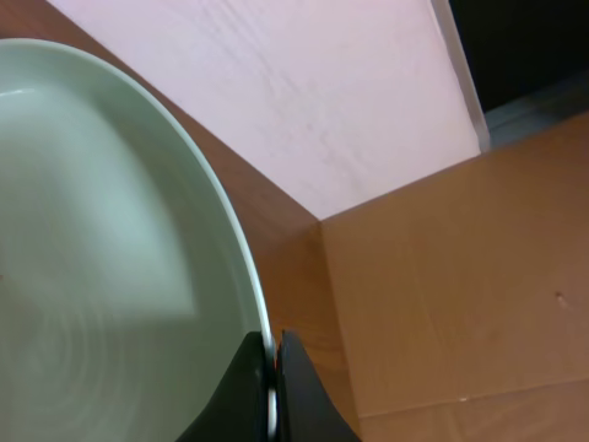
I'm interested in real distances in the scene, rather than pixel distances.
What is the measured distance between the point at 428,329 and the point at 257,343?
695 millimetres

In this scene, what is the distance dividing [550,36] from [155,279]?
0.778m

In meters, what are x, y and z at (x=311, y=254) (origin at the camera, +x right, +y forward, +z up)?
(0.032, 0.809, -0.068)

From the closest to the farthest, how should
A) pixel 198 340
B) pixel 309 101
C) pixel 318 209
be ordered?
pixel 198 340, pixel 309 101, pixel 318 209

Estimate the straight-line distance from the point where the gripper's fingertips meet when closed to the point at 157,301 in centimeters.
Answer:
4.8

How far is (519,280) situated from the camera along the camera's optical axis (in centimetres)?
67.4

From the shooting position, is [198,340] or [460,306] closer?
[198,340]

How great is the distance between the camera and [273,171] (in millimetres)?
753

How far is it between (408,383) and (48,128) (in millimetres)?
709

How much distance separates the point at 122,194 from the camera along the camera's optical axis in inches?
5.01

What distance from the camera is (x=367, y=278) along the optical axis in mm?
810

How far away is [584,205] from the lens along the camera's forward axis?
668 mm

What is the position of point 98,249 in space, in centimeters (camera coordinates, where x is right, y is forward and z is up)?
(-6.5, 12.7, -1.0)

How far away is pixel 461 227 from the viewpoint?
2.480 feet

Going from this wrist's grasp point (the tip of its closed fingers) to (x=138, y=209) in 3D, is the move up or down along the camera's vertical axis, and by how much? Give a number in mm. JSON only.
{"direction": "up", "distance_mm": 38}

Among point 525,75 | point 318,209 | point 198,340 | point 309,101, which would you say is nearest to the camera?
point 198,340

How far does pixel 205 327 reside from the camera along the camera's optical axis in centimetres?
12.0

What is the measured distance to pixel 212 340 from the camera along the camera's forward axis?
4.66 inches

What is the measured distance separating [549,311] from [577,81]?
1.389 feet

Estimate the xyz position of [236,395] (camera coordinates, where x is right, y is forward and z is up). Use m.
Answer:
(-0.009, 0.064, -0.028)

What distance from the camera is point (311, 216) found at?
0.892m

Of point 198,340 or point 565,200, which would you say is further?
point 565,200

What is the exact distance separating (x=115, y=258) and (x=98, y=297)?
1.4 cm

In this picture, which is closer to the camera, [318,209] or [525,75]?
[525,75]

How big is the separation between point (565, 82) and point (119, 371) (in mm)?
891

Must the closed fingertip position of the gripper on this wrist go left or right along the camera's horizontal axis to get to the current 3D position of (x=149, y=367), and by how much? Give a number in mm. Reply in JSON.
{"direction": "left", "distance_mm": 39}

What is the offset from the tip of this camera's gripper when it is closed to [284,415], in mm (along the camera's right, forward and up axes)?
(5, -33, 4)
